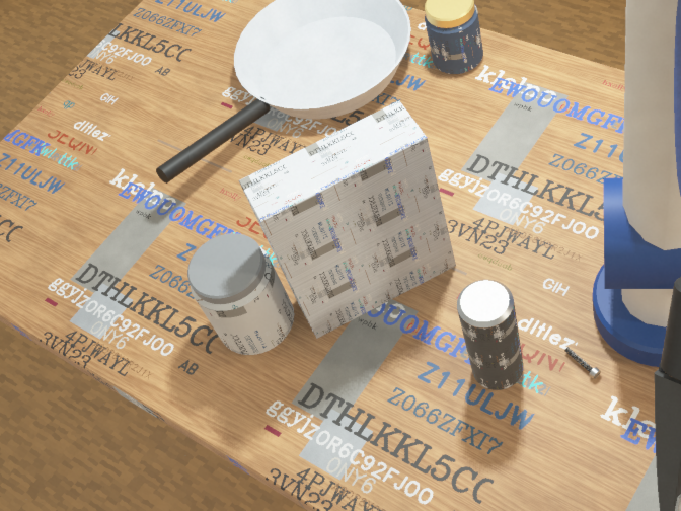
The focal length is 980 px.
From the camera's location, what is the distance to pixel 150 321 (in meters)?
1.146

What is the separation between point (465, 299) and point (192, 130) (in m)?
0.555

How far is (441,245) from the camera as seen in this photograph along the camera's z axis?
1.055m

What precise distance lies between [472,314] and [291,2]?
0.650 m

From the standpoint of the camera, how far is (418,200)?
38.68 inches

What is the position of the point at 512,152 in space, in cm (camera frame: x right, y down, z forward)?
(20.7, -12.4, 117.0)

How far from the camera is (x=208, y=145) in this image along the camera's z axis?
47.57 inches

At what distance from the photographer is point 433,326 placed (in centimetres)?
105.6

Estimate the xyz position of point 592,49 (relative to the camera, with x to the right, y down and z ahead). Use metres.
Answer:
(0.641, -0.525, 2.467)

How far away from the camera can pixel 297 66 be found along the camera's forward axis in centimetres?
133.5

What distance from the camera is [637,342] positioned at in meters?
0.952

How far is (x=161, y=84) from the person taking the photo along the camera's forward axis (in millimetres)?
1381

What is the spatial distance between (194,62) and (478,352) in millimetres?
679

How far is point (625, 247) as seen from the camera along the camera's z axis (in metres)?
0.858

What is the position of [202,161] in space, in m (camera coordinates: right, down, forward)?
(-0.180, -0.122, 1.277)

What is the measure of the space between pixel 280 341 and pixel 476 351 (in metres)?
0.245

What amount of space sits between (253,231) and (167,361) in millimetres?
191

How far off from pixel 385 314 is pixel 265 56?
0.466m
